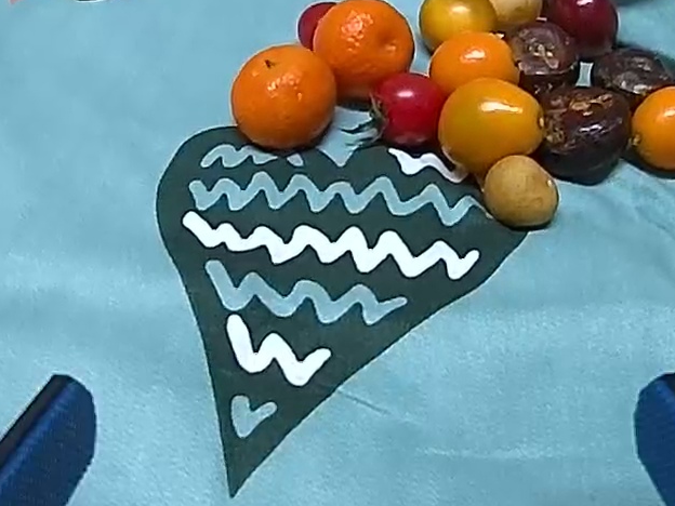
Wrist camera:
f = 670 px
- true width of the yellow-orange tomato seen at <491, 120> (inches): 1.6
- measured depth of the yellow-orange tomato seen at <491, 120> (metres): 0.244
